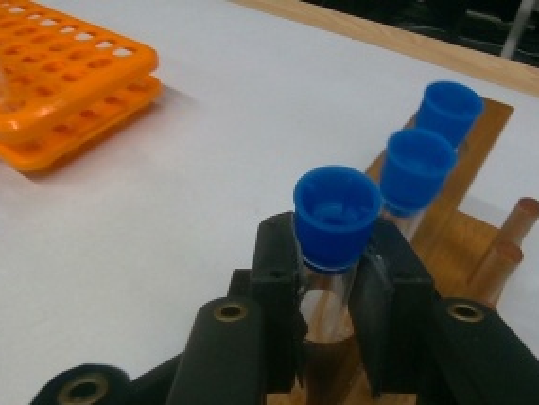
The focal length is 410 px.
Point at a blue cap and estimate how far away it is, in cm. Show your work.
Location: (452, 106)
Opposite edges: (425, 98), (473, 124)
Apparent span = sqrt((473 - 425)^2 + (124 - 98)^2) = 55 px
Actual span: about 1.4 cm
Depth = focal length * actual span / apparent span = 410 * 1.4 / 55 = 10.4 cm
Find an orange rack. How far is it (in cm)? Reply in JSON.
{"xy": [82, 82], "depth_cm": 26.6}
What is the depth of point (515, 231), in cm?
16.5
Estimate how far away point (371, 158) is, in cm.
29.1
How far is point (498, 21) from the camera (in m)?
1.902
